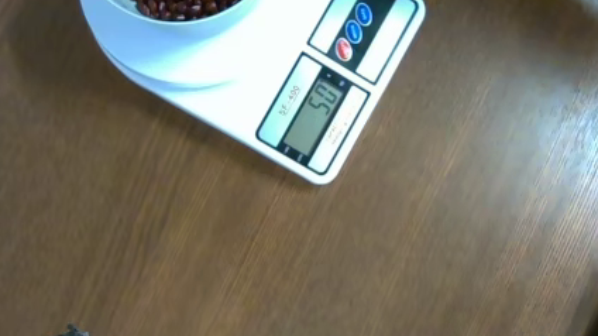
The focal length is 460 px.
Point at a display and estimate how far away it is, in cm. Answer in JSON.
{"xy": [325, 98], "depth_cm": 31.7}
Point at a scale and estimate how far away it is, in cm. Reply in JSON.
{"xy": [279, 79], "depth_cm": 31.3}
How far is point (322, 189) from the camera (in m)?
0.332
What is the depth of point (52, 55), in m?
0.334
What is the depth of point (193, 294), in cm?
32.6
